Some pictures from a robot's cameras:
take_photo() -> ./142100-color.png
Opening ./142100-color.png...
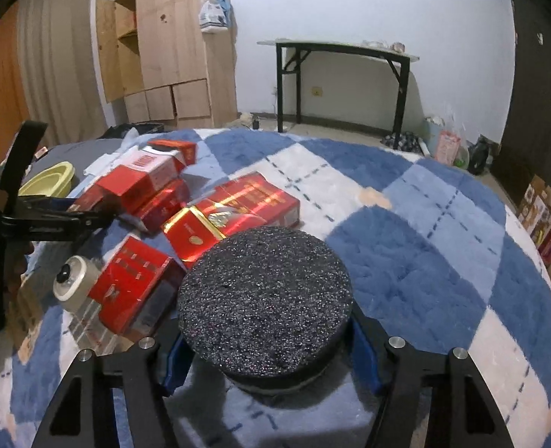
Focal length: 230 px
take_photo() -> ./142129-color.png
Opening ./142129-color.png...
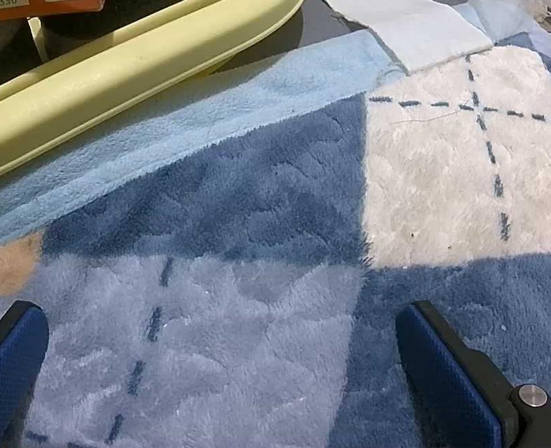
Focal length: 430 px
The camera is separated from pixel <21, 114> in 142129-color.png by 9.9 cm.
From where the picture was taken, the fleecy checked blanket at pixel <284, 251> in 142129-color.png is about 11.4 cm away.
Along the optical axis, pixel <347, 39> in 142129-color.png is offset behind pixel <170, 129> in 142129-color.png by 3.9 cm.
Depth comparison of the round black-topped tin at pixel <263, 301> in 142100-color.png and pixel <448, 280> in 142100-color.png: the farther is pixel <448, 280> in 142100-color.png.
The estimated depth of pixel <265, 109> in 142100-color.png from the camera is 183.6 cm.
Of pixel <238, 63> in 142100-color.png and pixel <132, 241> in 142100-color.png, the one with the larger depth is pixel <238, 63> in 142100-color.png.
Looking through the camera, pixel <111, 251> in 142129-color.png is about 10.8 cm away.
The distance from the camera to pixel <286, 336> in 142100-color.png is 7.5 cm.
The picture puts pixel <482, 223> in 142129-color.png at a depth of 12.6 cm.
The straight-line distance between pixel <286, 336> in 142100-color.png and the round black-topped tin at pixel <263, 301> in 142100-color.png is 1.5 cm.
